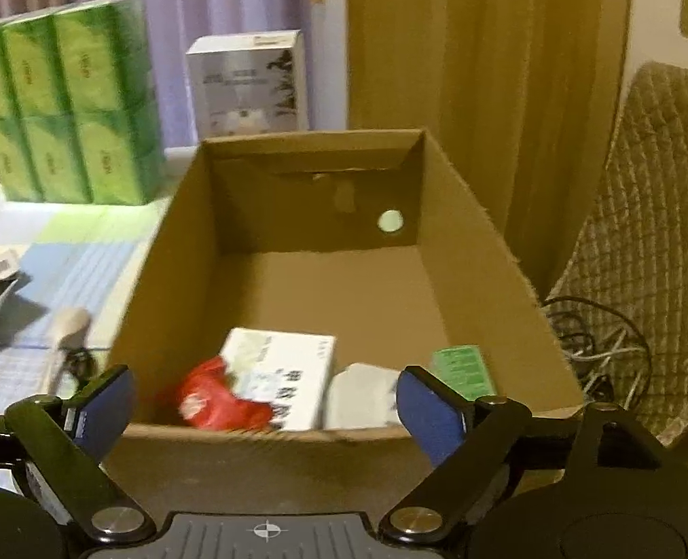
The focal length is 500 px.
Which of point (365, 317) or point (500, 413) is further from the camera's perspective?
point (365, 317)

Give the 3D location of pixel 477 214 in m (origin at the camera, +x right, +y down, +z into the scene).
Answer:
(0.091, -0.042, 0.335)

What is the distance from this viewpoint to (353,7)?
666 mm

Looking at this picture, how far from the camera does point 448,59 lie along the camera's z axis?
0.726m

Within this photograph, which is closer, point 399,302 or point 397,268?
point 399,302

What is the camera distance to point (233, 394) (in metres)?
0.264

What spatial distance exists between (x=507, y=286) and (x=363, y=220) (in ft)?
0.789

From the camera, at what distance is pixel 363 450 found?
19.0 centimetres

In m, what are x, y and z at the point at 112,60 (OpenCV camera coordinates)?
(-0.255, -0.247, 0.491)

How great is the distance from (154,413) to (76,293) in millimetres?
254

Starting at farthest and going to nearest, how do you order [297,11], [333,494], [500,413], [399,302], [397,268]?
1. [297,11]
2. [397,268]
3. [399,302]
4. [333,494]
5. [500,413]

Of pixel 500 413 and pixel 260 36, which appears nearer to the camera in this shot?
pixel 500 413

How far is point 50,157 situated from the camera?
571mm

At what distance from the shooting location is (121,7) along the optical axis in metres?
0.467

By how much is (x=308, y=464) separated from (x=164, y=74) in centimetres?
150.5

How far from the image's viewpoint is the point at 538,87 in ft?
2.511

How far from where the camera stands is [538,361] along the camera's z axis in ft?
0.803

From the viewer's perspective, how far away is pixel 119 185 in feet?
1.933

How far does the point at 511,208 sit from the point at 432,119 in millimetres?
238

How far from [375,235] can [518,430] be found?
43.7 cm

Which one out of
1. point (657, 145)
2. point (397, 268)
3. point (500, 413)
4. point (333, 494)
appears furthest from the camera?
point (657, 145)

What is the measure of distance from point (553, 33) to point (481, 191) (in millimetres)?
306

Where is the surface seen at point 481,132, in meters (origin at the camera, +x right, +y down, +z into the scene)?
(0.234, -0.239, 0.805)
